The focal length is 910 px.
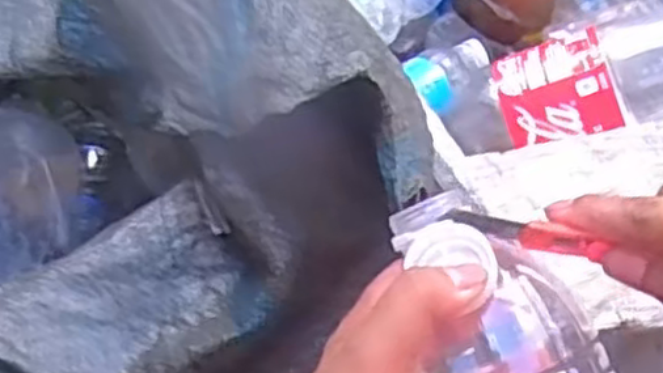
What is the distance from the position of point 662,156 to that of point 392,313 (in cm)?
38.7

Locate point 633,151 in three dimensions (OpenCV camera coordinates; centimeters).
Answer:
(20.8, -2.4, 61.6)

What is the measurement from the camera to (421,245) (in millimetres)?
318

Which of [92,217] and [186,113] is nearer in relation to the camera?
[186,113]

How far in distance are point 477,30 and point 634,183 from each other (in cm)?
23.6

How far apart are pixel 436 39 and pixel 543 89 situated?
0.17m

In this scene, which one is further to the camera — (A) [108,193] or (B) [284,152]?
(A) [108,193]

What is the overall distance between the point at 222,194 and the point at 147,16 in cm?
12.1

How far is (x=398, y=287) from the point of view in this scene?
0.959ft

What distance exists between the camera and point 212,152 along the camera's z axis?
0.52 m

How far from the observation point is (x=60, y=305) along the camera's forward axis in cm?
54.0

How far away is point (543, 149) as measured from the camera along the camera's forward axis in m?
0.63

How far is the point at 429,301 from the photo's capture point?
0.29 metres

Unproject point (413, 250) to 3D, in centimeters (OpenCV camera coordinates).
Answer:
(2.9, 2.2, 31.8)

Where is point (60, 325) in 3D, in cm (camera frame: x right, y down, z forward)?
(-15.3, 7.8, 53.6)

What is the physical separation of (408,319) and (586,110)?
40.8 centimetres

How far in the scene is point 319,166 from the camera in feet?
1.76

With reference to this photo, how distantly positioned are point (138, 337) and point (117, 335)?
12 mm

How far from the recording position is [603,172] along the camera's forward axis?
0.61m

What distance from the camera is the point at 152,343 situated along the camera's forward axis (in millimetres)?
536

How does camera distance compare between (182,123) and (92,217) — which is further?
(92,217)
